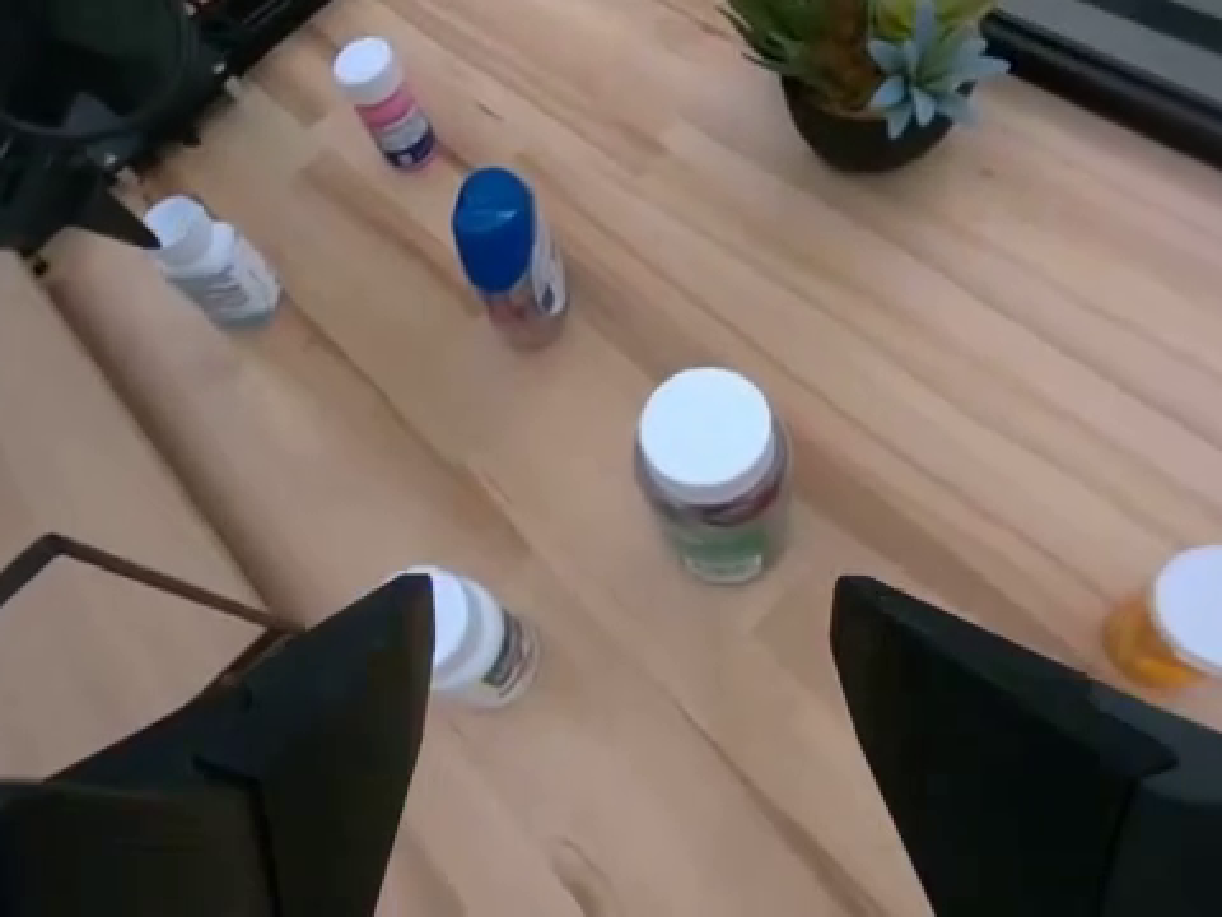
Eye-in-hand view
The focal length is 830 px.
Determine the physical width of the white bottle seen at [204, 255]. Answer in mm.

49 mm

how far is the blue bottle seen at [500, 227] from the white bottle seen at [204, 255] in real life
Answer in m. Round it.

0.20 m

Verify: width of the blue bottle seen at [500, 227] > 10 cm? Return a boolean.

false

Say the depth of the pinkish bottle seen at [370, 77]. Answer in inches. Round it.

20 in

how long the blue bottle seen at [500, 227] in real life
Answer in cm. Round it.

10 cm

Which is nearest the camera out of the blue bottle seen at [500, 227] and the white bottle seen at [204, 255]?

the blue bottle

